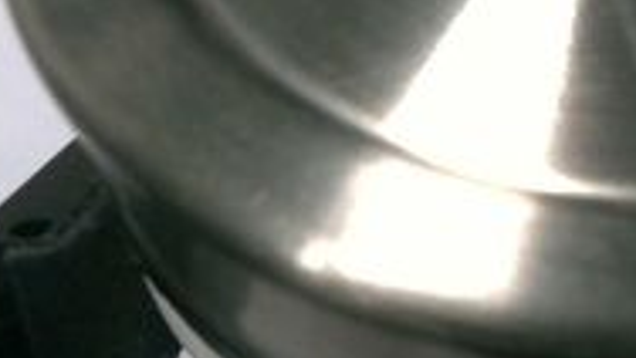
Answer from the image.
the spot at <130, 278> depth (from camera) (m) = 0.09
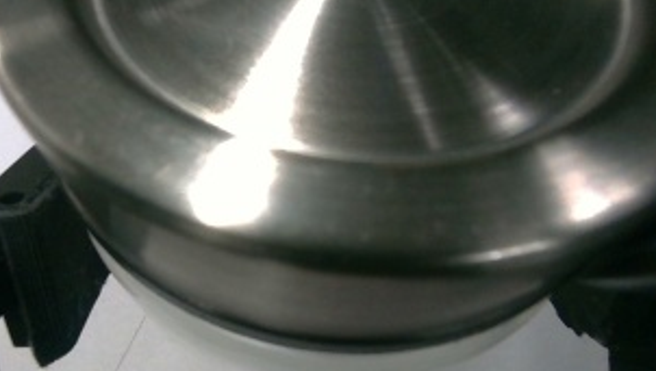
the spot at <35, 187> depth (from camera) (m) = 0.07
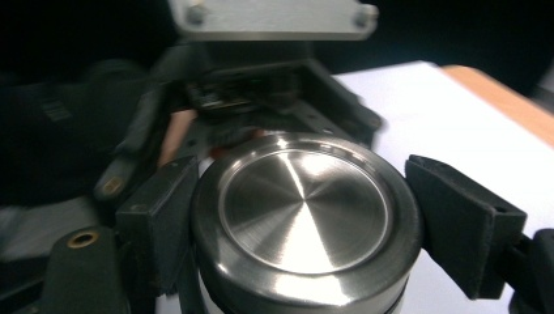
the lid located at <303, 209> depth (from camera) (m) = 0.08
